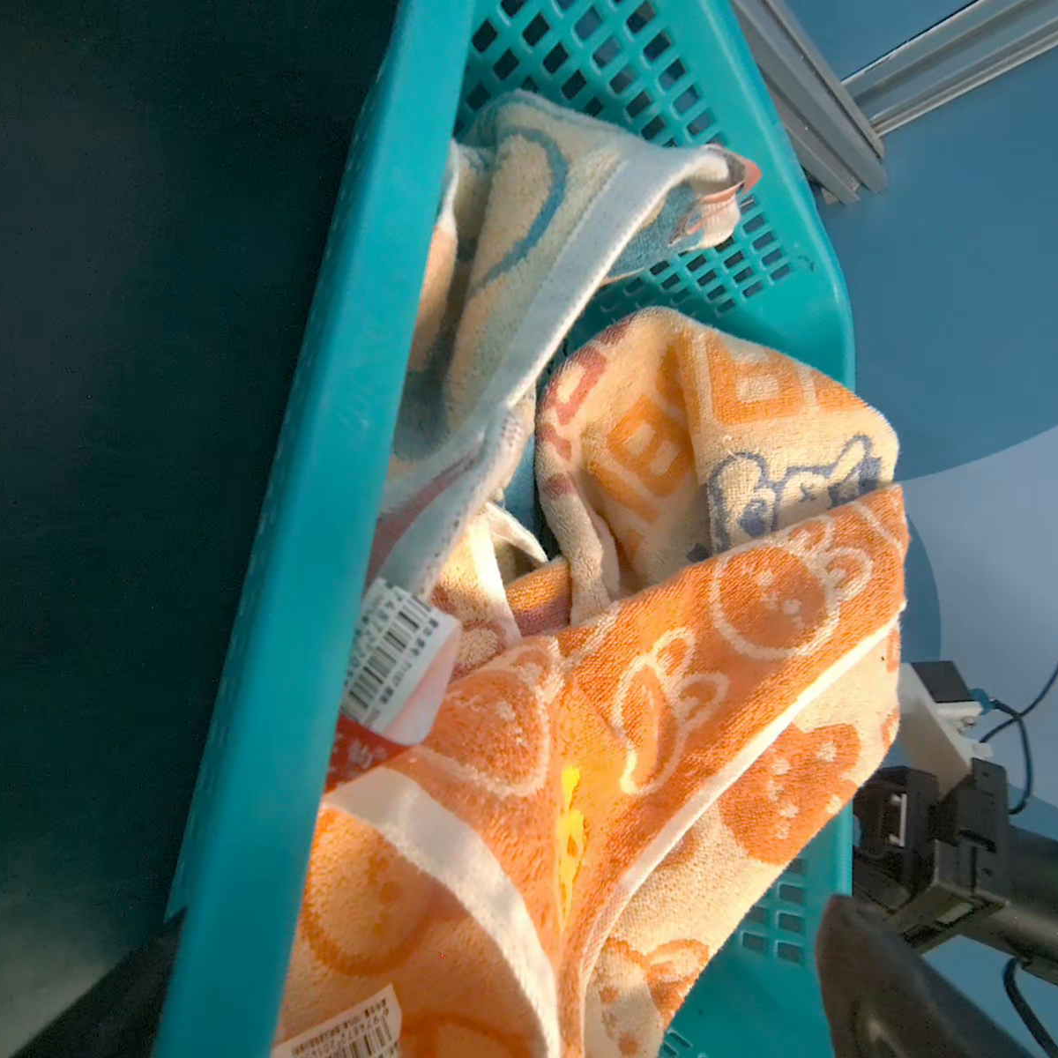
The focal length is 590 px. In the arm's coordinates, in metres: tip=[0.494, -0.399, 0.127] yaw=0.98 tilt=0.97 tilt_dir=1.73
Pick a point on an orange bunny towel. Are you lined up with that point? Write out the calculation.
Orange bunny towel: pixel (667, 718)
Going straight down, the gripper lands at: (426, 853)
Gap right in the image ≈ 0.095 m
Gap up in the image ≈ 0.012 m
Image right, in the arm's axes = (cos(yaw), sin(yaw)) = (cos(0.98), sin(0.98)) = (0.557, 0.830)
Image up, in the arm's axes = (-sin(yaw), cos(yaw)) = (-0.830, 0.557)
Move = gap right × image right + gap up × image up = 0.095 × (0.557, 0.830) + 0.012 × (-0.830, 0.557) = (0.043, 0.086) m
Goal = tip + move = (0.494, -0.399) + (0.043, 0.086) = (0.537, -0.313) m
Length of the move = √(0.043² + 0.086²) = 0.096 m
Lined up (within 0.02 m)? 0.096 ≥ 0.02, so no
